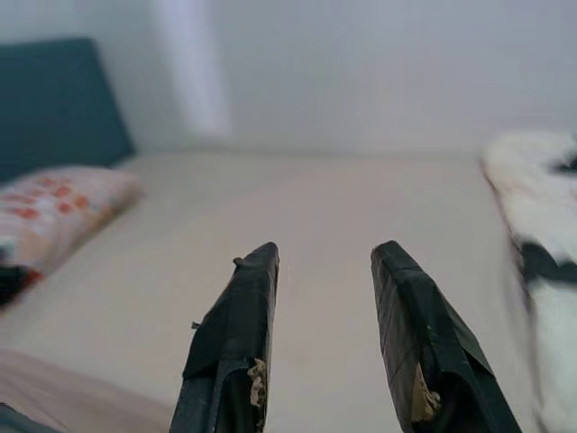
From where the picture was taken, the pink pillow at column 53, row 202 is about 84.0cm away.
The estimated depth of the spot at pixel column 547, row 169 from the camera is 79.8cm.
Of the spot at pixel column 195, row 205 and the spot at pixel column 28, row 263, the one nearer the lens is the spot at pixel column 28, row 263.
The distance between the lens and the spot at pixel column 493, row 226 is 72.8cm.
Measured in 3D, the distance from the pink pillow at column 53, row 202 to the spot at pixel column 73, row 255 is 12.9cm.
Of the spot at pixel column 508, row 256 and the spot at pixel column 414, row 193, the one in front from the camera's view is the spot at pixel column 508, row 256.
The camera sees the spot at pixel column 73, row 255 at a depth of 85.6cm.
